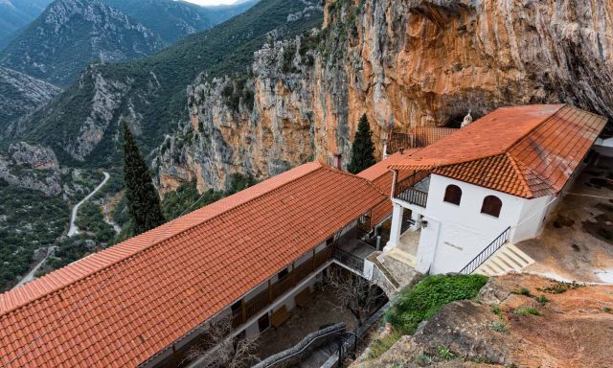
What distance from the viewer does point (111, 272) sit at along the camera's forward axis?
1212 centimetres

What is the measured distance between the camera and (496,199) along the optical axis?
1222 cm

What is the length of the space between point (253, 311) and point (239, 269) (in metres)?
2.04

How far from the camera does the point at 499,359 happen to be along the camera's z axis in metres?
6.57

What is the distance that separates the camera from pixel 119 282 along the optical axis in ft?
39.1

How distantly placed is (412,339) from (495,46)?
17833 millimetres

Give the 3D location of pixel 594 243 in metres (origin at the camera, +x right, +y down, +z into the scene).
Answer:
(10.56, 2.20, 12.59)

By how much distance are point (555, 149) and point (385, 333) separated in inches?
408

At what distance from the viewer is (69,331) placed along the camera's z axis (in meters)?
10.3

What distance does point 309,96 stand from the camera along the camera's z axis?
45.8 m

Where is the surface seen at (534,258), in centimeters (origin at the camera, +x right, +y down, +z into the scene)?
(783, 254, 1177)

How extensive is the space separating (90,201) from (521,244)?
282 ft

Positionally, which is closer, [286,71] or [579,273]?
[579,273]

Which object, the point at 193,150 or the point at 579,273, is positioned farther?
the point at 193,150

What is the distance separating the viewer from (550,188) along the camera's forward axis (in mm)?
11680

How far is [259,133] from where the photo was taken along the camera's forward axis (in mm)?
54500

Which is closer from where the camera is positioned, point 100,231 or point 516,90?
point 516,90

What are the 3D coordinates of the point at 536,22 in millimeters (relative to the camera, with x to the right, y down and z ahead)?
(10640, -7455, 15852)

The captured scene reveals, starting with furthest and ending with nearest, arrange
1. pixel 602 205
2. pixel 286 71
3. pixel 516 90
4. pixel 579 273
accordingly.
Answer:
pixel 286 71
pixel 516 90
pixel 602 205
pixel 579 273

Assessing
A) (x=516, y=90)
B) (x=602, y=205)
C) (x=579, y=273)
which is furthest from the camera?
(x=516, y=90)

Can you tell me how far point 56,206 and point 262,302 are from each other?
7397cm

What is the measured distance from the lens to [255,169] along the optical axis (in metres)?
58.4

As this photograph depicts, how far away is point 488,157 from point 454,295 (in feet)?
17.8
